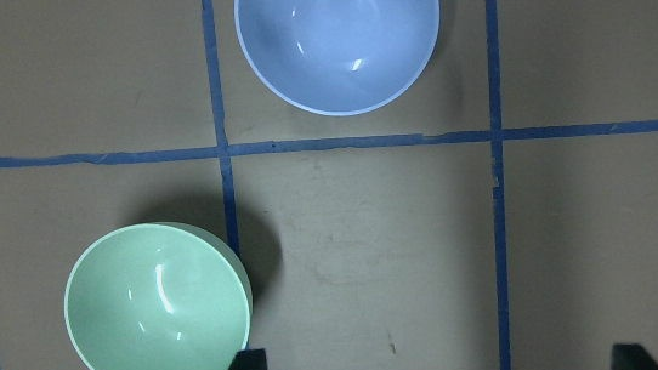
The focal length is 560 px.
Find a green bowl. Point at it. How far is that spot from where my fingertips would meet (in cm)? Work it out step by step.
Where the fingertips would meet: at (435, 359), depth: about 16.0 cm
Green bowl: at (158, 313), depth: about 50.9 cm
Forward = object depth - fingertip depth = 50.9 - 16.0 = 34.9 cm
Right of the fingertips: about -22.3 cm
Down from the fingertips: about 8.4 cm
Straight-line distance = sqrt(forward^2 + right^2 + down^2) = sqrt(34.9^2 + (-22.3)^2 + 8.4^2) = 42.3 cm
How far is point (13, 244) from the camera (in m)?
0.518
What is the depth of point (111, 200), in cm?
51.0
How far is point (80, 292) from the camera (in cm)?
45.7
